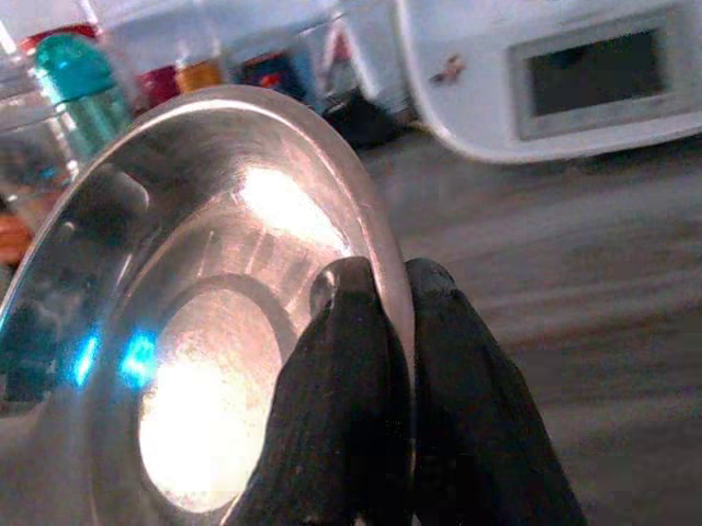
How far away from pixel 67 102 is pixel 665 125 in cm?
49.8

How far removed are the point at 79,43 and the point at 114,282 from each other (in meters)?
0.379

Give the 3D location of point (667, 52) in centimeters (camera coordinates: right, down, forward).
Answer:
(21.0, -13.7, 29.2)

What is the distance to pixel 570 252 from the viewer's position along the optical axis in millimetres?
244

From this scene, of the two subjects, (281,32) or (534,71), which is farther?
(281,32)

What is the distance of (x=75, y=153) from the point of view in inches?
16.77

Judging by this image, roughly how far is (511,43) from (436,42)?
60mm

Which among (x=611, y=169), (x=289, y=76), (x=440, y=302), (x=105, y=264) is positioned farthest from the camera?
(x=289, y=76)

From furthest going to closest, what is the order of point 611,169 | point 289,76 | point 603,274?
point 289,76 → point 611,169 → point 603,274

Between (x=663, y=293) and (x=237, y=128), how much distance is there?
0.636ft

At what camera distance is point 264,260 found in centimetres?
14.0

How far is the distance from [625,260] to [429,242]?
11.6 centimetres

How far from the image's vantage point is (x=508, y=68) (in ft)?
1.092

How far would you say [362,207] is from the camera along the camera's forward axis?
0.086 m

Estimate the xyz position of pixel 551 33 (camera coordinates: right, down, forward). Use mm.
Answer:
(147, -166, 324)

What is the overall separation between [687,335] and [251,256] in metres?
0.170

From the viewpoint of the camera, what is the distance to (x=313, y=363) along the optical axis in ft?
0.215

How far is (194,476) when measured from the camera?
0.132 meters

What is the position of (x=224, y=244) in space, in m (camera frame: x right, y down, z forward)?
(-0.044, -0.005, 0.153)

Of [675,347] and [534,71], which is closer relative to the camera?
[675,347]

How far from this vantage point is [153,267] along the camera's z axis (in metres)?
0.165

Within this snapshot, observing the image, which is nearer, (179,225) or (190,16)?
(179,225)

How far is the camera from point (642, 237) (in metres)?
0.237
